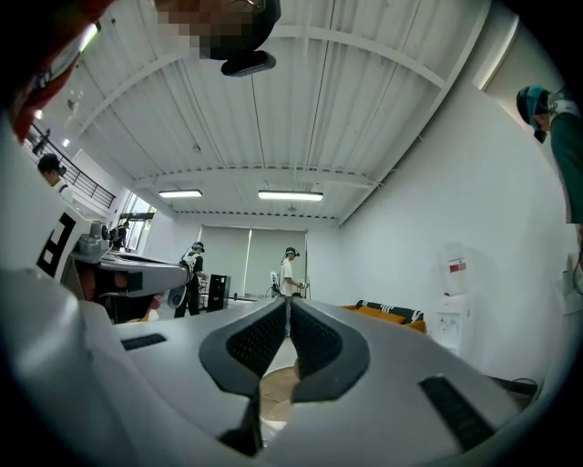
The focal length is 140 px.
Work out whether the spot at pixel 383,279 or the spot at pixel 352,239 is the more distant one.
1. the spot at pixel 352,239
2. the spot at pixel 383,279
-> 1.
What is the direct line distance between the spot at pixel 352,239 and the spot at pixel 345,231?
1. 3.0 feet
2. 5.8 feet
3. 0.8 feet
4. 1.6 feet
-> 4.
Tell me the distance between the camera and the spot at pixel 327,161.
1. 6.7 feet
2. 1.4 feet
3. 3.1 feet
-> 1.
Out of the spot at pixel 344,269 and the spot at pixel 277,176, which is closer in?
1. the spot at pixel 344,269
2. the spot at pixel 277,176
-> 2.
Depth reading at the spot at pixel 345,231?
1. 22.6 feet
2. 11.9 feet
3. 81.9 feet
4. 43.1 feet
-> 2.
